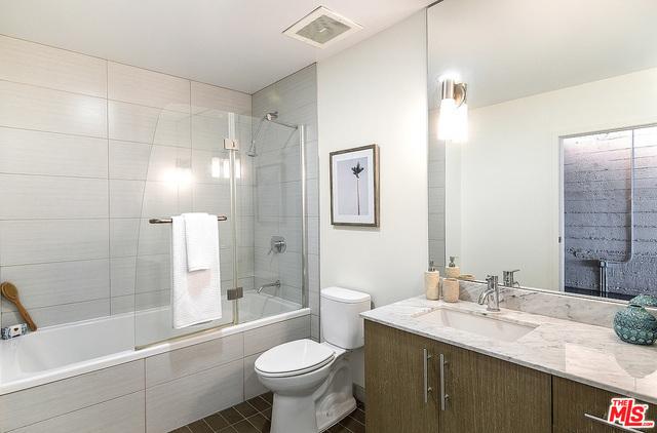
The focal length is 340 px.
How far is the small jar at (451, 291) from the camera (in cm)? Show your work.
Edges: (450, 278), (450, 302)
Physical span ≈ 13.1 cm
Span in pixels = 302 - 278 = 24 px
Depth = focal length · physical span / span in pixels = 340 · 13.1 / 24 = 185.6 cm
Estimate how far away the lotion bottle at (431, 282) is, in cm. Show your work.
Edges: (432, 260), (432, 300)
Physical span ≈ 21.8 cm
Span in pixels = 300 - 260 = 40 px
Depth = focal length · physical span / span in pixels = 340 · 21.8 / 40 = 185.3 cm
